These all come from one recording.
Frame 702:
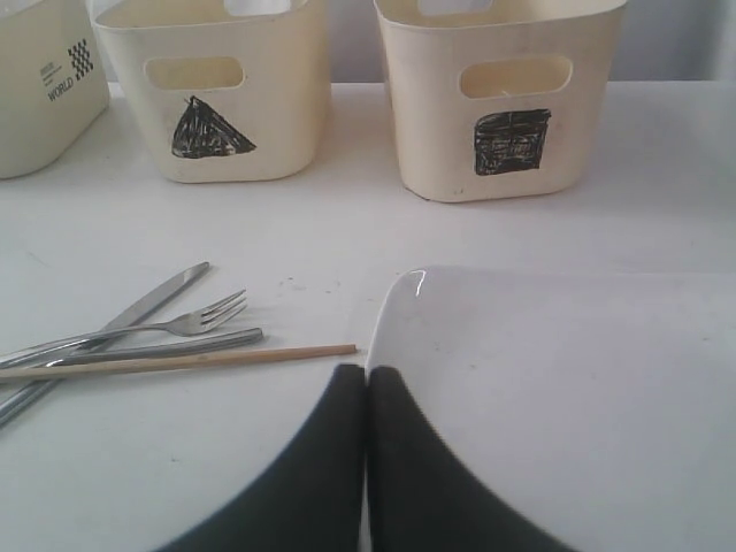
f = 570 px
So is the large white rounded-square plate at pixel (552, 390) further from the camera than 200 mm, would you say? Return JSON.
{"answer": true}
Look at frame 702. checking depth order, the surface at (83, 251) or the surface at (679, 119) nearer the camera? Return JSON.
{"answer": "surface at (83, 251)"}
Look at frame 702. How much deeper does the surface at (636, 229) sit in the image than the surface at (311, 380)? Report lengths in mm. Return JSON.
{"answer_mm": 90}
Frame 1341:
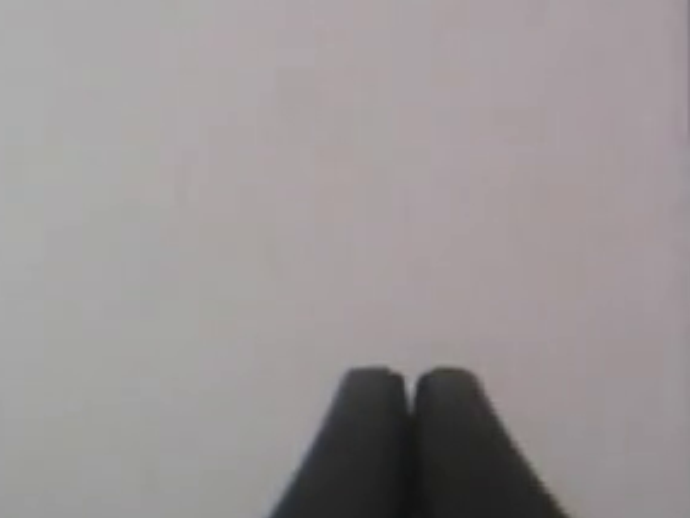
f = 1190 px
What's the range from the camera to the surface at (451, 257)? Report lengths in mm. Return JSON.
{"answer_mm": 227}
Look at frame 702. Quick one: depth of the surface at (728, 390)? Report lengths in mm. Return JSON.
{"answer_mm": 312}
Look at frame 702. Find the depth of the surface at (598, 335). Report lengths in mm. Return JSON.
{"answer_mm": 353}
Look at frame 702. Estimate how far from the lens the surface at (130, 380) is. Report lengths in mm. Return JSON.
{"answer_mm": 361}
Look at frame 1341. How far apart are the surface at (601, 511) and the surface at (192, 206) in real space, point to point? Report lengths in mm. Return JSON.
{"answer_mm": 98}
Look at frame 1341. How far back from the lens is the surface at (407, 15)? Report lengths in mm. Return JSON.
{"answer_mm": 223}
